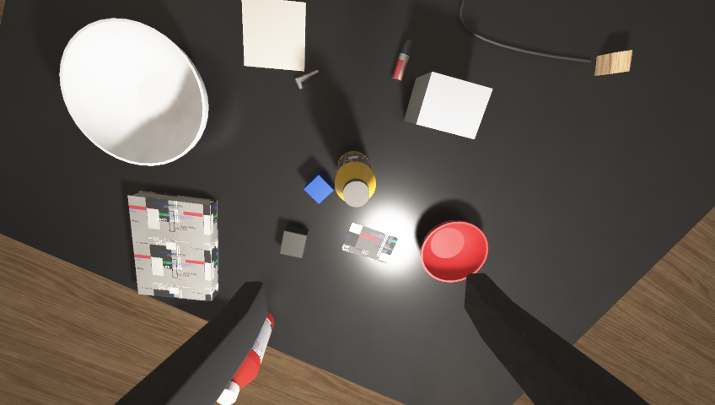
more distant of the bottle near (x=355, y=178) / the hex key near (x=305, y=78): the hex key
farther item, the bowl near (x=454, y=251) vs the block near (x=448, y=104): the bowl
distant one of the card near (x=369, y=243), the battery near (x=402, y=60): the card
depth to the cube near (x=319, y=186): 43.2 centimeters
